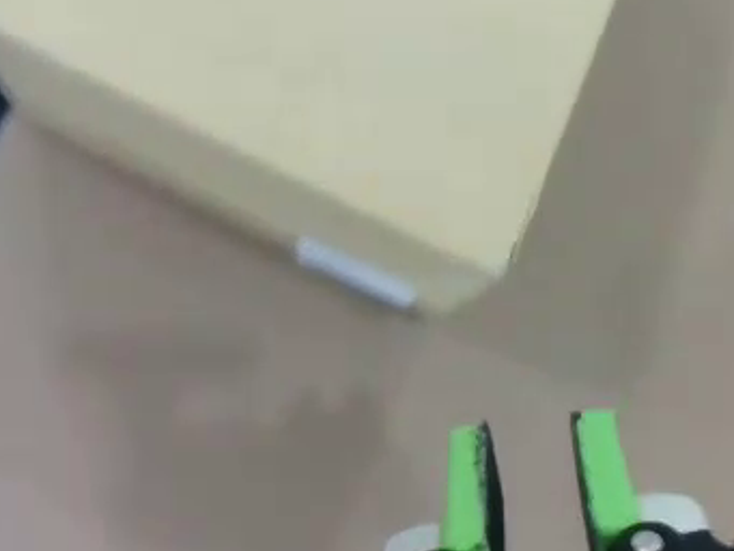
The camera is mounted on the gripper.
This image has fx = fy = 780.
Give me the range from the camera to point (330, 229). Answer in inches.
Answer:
10.8 in
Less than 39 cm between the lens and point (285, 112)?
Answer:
yes
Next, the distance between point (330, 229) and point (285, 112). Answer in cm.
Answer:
5.0 cm
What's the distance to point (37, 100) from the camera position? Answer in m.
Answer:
0.302 m
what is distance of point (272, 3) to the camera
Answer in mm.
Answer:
247 mm
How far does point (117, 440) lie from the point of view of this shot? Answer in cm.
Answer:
33.1 cm
